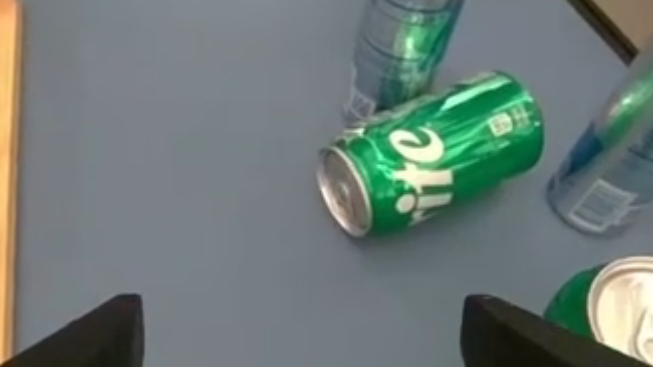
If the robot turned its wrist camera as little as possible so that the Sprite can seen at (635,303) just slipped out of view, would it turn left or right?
Left.

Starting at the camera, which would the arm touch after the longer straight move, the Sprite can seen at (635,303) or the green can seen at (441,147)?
The green can.

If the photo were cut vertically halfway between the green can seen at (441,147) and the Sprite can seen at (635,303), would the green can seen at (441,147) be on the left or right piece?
Left.

